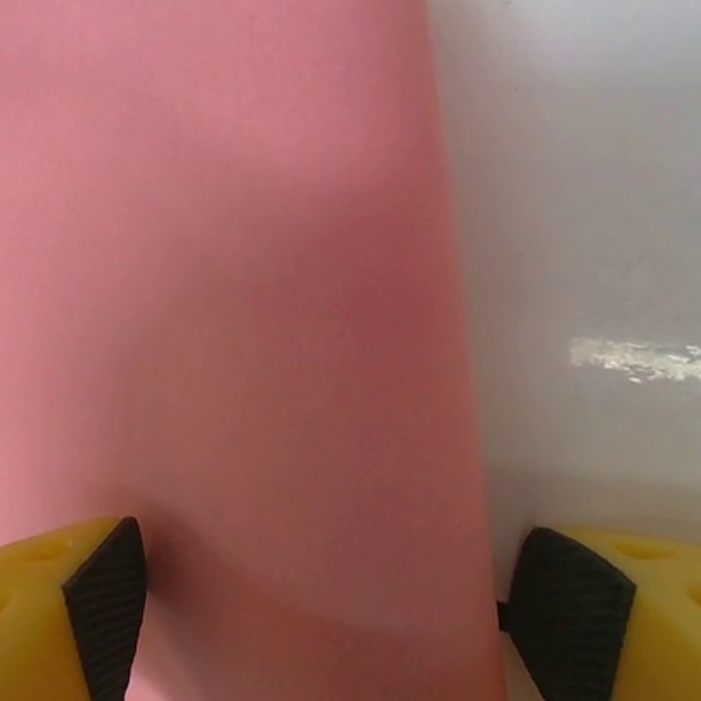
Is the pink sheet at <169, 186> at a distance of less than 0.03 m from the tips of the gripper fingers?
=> No.
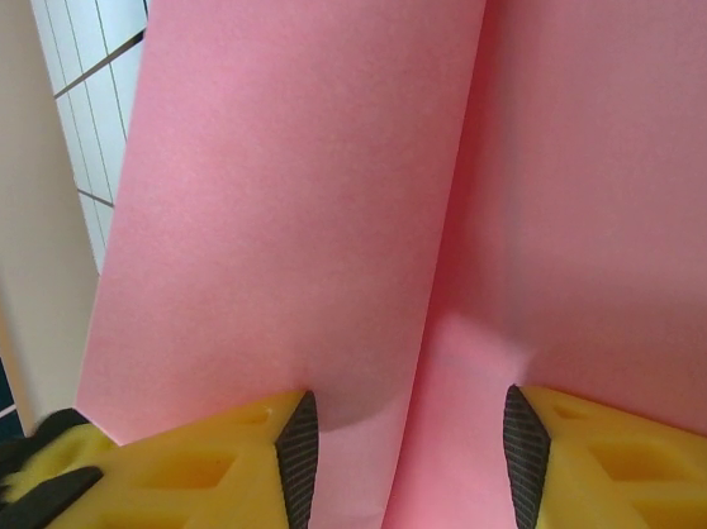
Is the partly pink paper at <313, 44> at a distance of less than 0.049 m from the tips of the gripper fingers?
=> No.
